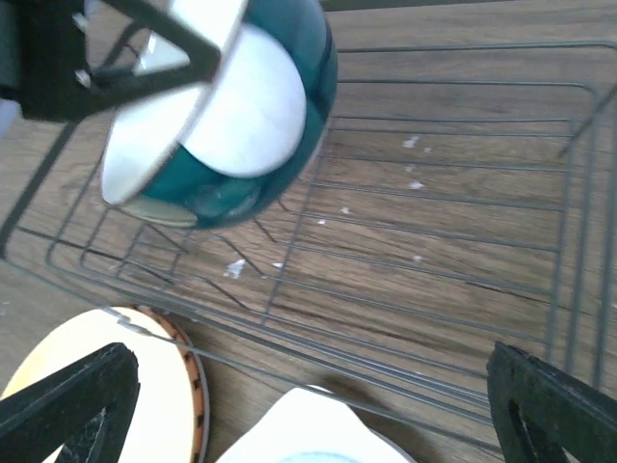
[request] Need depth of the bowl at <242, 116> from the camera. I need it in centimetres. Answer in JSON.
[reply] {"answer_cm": 10.9}
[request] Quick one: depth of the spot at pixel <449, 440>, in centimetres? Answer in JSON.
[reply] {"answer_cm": 24.0}
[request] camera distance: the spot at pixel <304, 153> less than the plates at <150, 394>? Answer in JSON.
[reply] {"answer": true}
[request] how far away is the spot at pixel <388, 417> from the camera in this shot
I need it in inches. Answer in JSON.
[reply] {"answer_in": 10.0}
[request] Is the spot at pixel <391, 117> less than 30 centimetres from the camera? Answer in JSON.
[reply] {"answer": false}
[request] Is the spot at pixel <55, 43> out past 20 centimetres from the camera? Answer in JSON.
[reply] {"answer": false}
